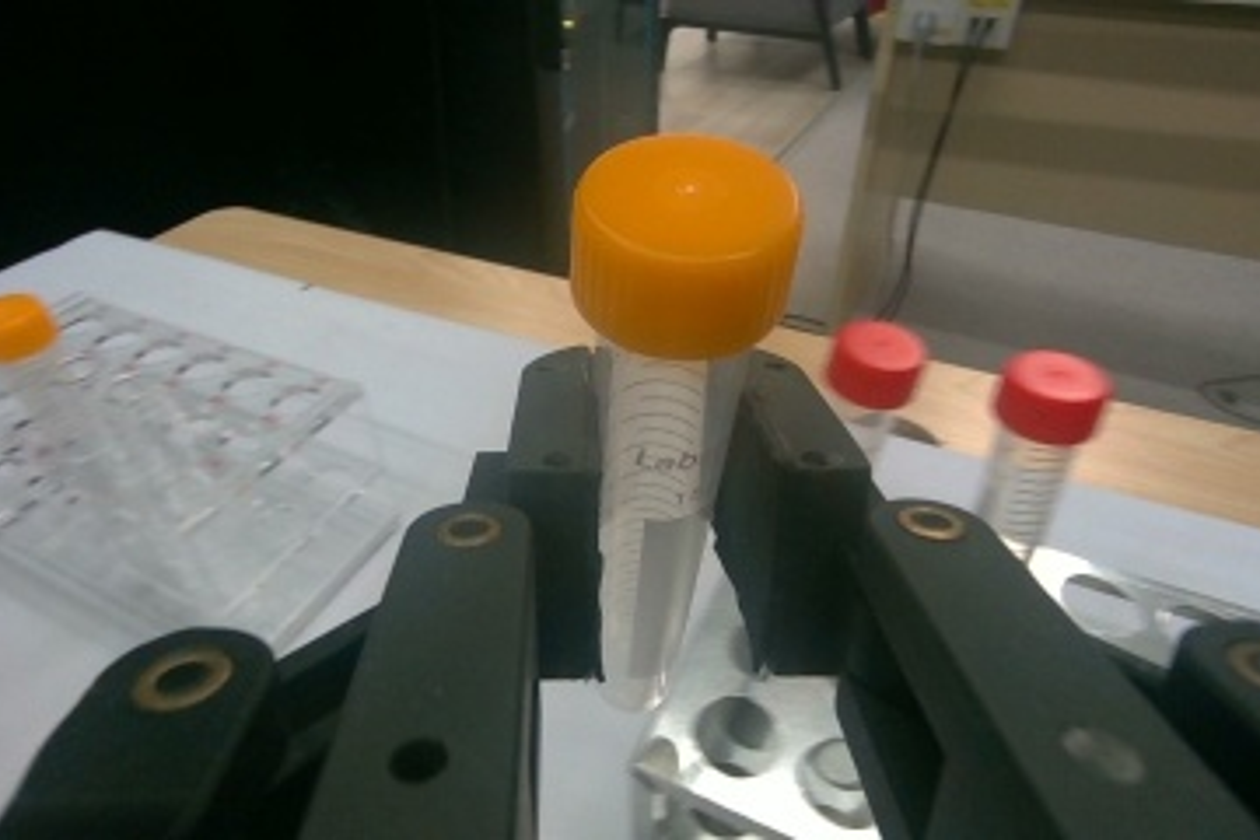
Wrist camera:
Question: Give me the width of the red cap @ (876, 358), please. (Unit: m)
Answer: 0.018 m wide.

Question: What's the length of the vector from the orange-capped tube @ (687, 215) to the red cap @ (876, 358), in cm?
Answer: 12.2 cm

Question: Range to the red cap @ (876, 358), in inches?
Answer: About 6.7 in.

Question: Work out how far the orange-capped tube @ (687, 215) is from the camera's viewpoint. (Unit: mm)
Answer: I'd say 60 mm.

